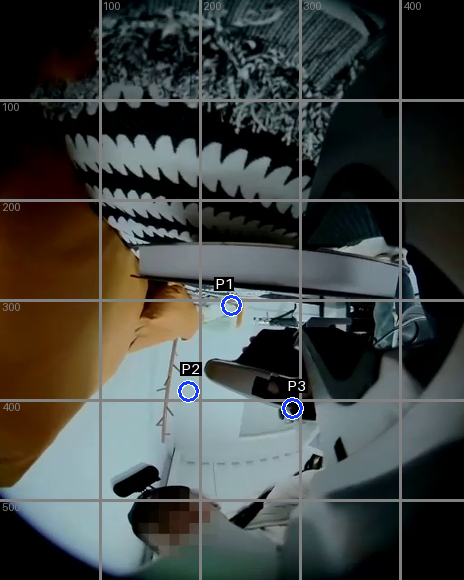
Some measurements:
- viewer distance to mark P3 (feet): 0.4
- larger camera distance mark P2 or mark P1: mark P2
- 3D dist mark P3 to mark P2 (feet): 7.3
